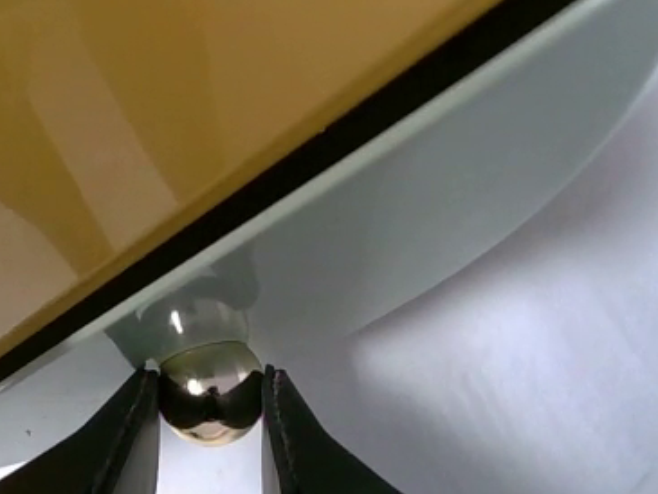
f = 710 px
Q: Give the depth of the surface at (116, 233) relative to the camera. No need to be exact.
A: The surface at (116, 233) sits about 9 centimeters away.
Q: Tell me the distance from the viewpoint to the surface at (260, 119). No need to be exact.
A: Around 8 centimeters.
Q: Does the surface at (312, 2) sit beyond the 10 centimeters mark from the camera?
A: No.
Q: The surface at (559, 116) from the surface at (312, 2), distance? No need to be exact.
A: Roughly 5 centimeters.
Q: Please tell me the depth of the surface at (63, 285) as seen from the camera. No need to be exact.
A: Looks like 10 centimeters.
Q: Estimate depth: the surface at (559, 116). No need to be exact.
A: Looks like 10 centimeters.
